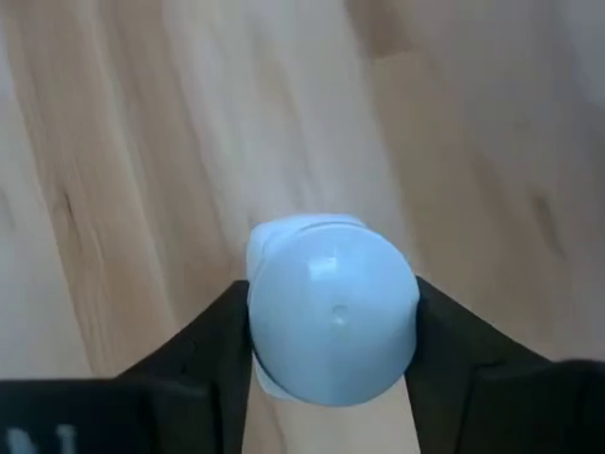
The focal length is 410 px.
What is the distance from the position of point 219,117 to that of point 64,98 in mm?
76

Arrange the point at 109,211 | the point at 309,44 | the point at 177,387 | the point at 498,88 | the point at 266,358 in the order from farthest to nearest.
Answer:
the point at 498,88, the point at 309,44, the point at 109,211, the point at 266,358, the point at 177,387

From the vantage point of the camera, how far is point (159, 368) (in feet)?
0.196

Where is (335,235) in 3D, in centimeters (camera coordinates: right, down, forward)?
(0.7, 0.2, 8.7)

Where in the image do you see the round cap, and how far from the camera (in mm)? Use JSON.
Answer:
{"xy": [333, 309], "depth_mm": 83}

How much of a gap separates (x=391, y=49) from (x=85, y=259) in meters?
0.195

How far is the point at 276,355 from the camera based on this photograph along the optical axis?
83mm

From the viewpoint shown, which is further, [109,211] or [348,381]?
[109,211]

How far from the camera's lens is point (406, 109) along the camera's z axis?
229 millimetres

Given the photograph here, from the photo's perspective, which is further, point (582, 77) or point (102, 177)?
point (582, 77)

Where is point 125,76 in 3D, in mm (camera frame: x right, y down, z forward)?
(-89, -75, 198)

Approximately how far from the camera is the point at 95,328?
0.608 ft

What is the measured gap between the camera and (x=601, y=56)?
0.852 feet

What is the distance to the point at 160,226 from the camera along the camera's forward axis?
0.643ft

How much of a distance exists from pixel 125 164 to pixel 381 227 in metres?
0.134

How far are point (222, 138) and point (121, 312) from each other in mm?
99

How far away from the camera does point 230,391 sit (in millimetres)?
78

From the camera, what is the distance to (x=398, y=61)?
0.231m
